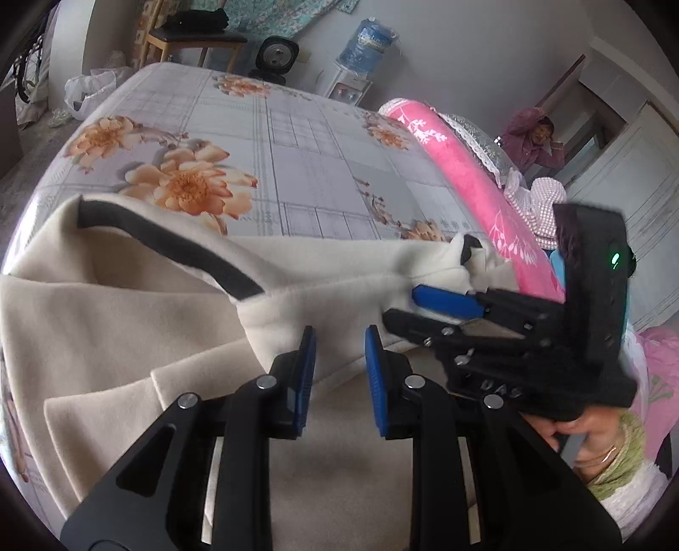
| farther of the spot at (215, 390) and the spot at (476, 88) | The spot at (476, 88) |
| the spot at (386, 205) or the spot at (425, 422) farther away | The spot at (386, 205) |
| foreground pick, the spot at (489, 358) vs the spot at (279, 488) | The spot at (279, 488) |
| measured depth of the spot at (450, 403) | 0.07 metres |
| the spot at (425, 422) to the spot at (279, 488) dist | 0.08 metres |
